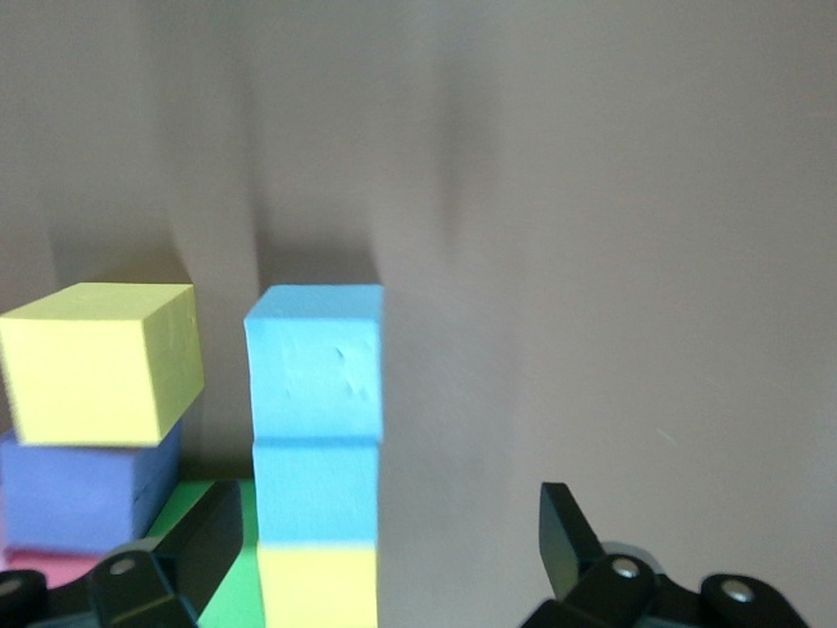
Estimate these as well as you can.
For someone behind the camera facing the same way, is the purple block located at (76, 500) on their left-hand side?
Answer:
yes
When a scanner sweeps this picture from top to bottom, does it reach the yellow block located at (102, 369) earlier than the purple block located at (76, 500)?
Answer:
yes
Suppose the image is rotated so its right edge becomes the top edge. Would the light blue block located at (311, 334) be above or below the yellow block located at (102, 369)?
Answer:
above
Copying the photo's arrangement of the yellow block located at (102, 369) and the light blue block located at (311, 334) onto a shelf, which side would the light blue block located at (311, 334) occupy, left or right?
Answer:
right
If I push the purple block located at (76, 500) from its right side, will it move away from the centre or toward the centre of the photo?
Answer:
away from the centre
